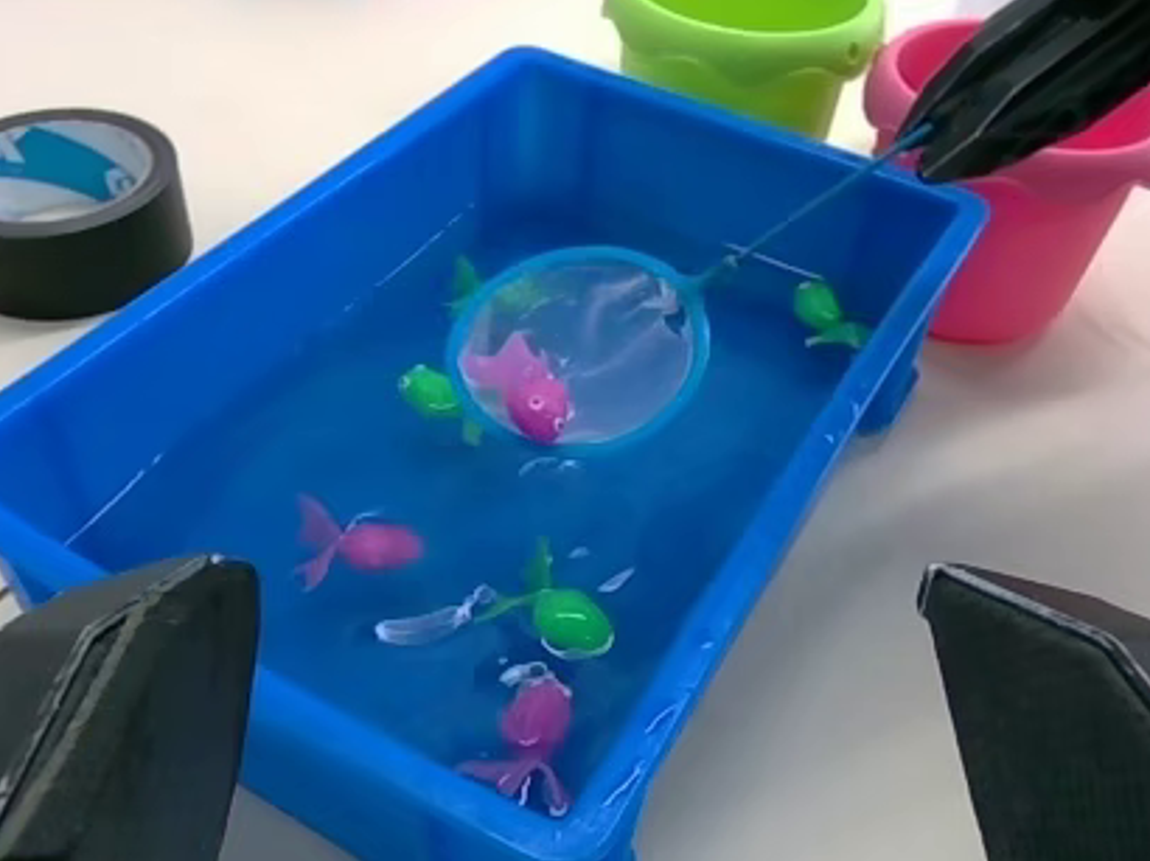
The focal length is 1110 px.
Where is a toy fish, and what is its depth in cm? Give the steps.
Pixel: (380, 548)
Edge pixels: (305, 543), (423, 548)
Size in pixels = √((423 − 305)² + (548 − 543)²) = 118 px
True size ≈ 3.5 cm
Distance = focal length × true size / size in pixels = 1110 × 3.5 / 118 = 32.9 cm
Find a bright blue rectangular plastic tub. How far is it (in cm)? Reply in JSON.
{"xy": [548, 141], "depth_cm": 44.3}
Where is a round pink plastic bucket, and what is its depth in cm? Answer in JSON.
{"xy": [1058, 225], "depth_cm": 40.0}
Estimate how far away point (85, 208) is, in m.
0.46
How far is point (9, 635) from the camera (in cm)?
7.2
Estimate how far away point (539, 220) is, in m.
0.46
